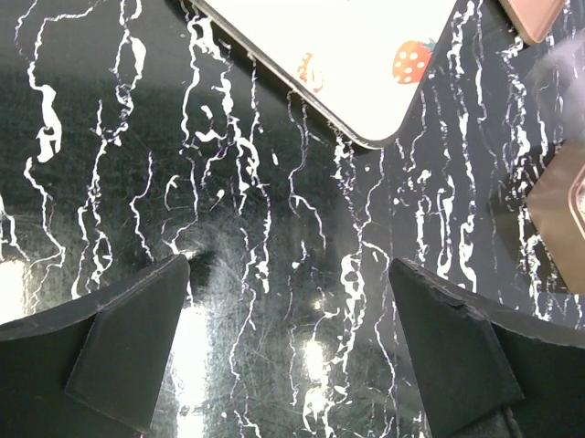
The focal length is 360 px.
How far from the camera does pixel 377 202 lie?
1.201ft

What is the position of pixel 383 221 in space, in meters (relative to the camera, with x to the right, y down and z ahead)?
(0.092, -0.001, 0.368)

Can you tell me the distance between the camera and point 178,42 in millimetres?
284

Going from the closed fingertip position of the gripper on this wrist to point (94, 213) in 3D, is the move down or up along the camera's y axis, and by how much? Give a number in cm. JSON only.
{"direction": "up", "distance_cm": 2.6}

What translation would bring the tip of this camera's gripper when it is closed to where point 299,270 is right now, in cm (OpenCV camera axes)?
(0.7, 2.4, 17.0)

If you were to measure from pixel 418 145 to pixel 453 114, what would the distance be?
0.257 feet

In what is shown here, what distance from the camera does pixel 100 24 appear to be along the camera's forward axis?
0.848 feet

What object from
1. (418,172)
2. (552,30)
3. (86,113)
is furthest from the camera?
(552,30)

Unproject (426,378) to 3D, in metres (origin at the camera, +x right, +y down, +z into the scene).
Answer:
(0.044, 0.052, 0.117)

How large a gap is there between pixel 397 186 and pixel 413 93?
0.337ft

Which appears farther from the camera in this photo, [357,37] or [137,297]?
[357,37]

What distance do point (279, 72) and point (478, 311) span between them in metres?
0.275

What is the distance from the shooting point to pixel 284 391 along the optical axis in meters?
0.304

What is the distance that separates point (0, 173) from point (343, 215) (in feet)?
0.870

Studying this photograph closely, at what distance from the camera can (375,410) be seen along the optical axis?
347 mm

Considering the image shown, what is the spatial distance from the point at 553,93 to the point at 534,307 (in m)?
0.329

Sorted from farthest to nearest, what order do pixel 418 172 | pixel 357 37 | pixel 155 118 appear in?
pixel 418 172 > pixel 357 37 > pixel 155 118

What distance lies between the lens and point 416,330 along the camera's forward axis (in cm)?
12.3

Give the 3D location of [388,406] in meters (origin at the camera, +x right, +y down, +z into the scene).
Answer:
(0.095, 0.185, 0.354)

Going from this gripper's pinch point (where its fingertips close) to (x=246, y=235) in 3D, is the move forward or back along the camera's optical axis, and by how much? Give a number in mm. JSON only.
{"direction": "forward", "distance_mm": 150}

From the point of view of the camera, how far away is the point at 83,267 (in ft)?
0.797

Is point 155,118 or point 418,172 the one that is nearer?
point 155,118

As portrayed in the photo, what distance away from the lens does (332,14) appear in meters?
0.353

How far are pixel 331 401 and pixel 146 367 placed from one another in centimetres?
25.8

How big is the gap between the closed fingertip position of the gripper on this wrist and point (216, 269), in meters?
0.150

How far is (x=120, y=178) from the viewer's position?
0.257 metres
